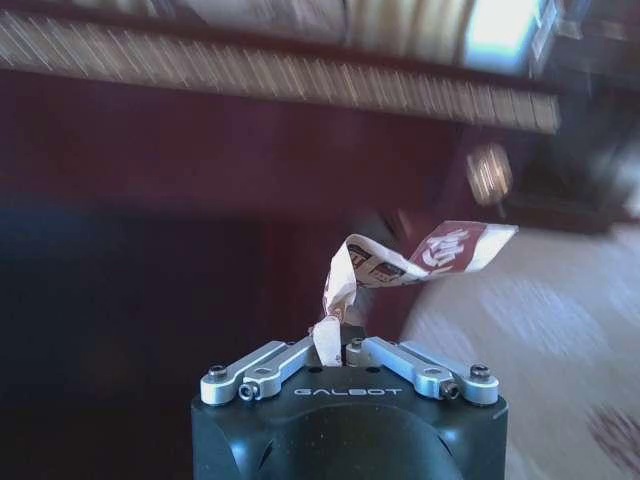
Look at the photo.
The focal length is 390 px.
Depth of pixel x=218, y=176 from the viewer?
36.2cm.
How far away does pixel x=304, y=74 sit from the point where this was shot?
33.4cm.
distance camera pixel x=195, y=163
35.1cm.
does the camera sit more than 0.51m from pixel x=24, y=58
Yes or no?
No.
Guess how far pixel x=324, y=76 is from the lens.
33.8cm.
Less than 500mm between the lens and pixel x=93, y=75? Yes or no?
Yes.
